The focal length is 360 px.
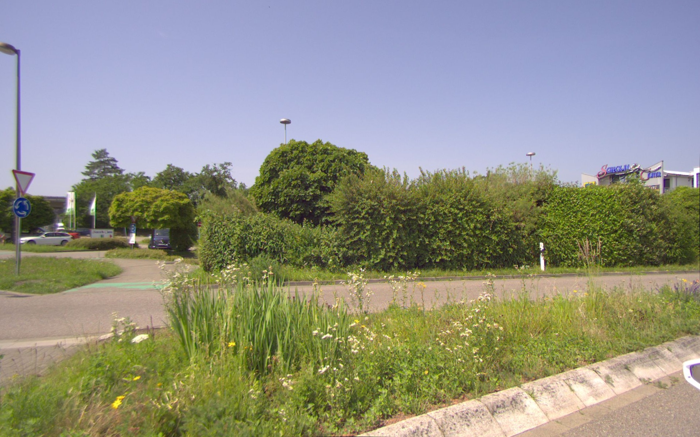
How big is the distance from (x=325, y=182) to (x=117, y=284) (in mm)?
7683

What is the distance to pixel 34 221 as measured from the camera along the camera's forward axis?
36944 millimetres

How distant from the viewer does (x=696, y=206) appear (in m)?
18.4

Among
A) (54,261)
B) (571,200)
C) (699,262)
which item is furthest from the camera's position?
(699,262)

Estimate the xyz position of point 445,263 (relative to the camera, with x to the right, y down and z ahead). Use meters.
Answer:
(3.28, 1.44, 12.69)

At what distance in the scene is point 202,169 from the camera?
7597 cm

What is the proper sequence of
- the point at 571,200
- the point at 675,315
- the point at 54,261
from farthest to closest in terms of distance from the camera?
the point at 571,200 > the point at 54,261 > the point at 675,315

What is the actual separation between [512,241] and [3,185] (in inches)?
1849

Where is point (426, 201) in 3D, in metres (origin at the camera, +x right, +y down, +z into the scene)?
(2.56, -0.66, 12.55)

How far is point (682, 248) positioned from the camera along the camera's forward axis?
55.9ft

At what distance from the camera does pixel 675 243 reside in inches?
666

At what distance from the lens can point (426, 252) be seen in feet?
40.5

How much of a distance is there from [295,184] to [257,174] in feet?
7.06

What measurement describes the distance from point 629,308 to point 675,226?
15.3 m

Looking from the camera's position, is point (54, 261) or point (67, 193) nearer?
point (54, 261)

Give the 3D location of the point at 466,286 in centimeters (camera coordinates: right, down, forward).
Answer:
(309, 170, 975)

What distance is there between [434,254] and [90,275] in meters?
11.1

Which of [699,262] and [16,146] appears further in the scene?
[699,262]

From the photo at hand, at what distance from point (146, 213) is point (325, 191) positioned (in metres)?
13.8

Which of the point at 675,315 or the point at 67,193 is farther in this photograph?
the point at 67,193

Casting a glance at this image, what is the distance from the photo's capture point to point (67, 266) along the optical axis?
12092mm

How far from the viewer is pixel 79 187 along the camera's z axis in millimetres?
69422

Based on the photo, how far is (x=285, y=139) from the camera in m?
15.3
